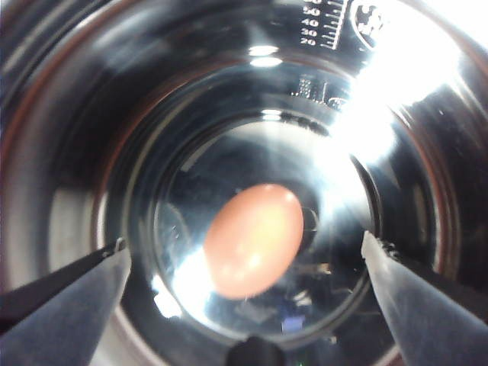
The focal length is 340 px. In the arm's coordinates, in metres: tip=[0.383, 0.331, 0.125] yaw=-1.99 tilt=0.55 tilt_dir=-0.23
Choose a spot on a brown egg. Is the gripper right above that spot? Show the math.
Brown egg: at (253, 239)
Spot straight below the gripper: (254, 247)
Error right in the image: about 0.000 m
Error up in the image: about 0.003 m
Image right, in the arm's axes = (cos(yaw), sin(yaw)) = (cos(-1.99), sin(-1.99)) = (-0.407, -0.913)
Image up, in the arm's axes = (-sin(yaw), cos(yaw)) = (0.913, -0.407)
Move = error right * image right + error up * image up = 0.000 * (-0.407, -0.913) + 0.003 * (0.913, -0.407) = (0.003, -0.001) m
Goal = tip + move = (0.383, 0.331) + (0.003, -0.001) = (0.386, 0.330) m
Length of the move = sqrt(0.003^2 + (-0.001)^2) = 0.003 m
Lined up (within 0.02 m)? 0.003 < 0.02, so yes
